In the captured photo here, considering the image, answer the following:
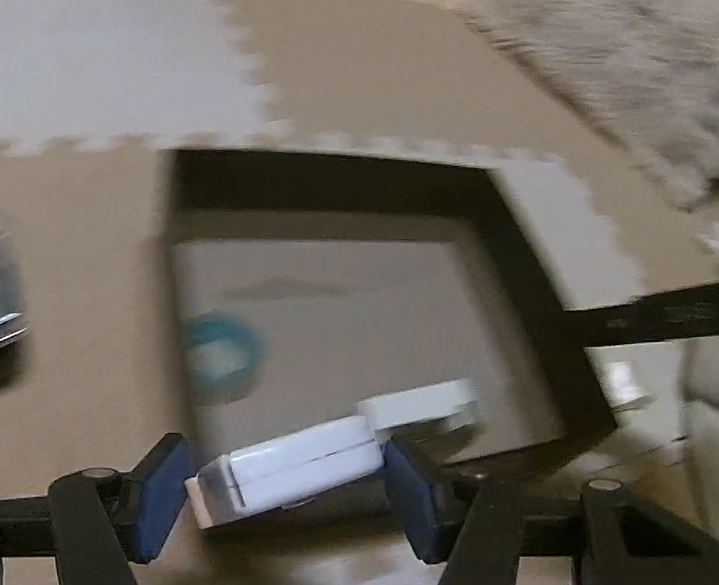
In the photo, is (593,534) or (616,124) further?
(616,124)

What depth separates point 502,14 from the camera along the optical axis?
648 mm

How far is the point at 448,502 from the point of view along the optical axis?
0.101 metres

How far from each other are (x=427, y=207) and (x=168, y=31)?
0.286 m

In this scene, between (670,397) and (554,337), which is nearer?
(554,337)

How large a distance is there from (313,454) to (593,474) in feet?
0.824

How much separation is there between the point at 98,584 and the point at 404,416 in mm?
188

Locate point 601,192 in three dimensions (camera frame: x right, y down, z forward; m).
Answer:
(0.237, -0.097, 0.537)

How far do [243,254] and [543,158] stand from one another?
1.091 ft

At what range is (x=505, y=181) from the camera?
1.580 feet

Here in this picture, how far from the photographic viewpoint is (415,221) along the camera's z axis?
372 millimetres

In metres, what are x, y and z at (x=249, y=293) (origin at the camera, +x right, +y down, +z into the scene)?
(-0.060, 0.001, 0.316)

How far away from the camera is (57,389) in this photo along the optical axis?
0.812ft

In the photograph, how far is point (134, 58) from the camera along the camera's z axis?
42.2 cm

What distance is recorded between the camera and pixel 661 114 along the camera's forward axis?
564mm

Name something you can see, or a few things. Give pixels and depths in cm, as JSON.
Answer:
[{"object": "white tape measure", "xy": [290, 473], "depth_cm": 13.9}]

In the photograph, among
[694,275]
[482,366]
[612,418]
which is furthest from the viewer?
[694,275]

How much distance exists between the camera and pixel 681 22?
514 mm
